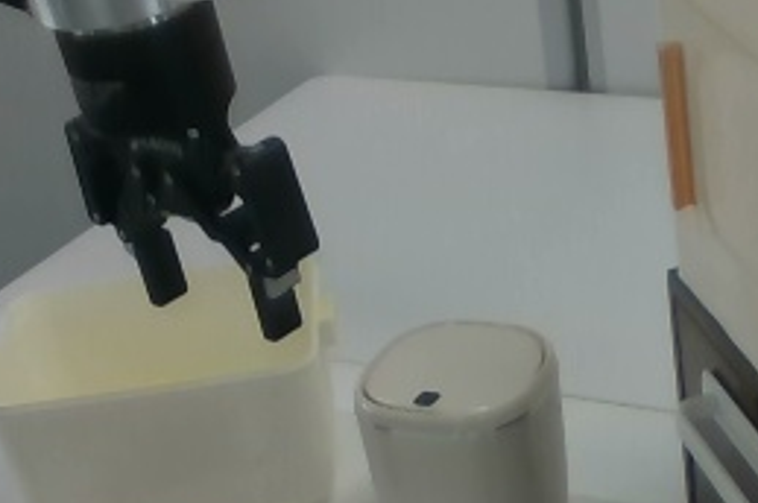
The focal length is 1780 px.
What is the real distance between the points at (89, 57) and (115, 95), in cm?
2.0
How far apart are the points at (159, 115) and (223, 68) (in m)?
0.041
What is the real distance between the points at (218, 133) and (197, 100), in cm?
1.9
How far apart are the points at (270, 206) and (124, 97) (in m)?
0.082
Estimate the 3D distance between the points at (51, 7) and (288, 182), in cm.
13.0
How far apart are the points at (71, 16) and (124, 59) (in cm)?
3.0
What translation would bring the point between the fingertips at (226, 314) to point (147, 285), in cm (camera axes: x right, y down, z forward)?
-4.4, -1.7, 1.4
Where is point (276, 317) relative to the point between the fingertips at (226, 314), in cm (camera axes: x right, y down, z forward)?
3.1, 0.6, -4.3
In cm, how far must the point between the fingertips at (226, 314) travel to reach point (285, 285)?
6.1
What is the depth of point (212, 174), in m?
0.839
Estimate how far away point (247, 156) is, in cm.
81.9
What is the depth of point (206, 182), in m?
0.845
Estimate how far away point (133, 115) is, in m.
0.819
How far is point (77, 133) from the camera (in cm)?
89.5
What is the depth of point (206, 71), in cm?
82.5
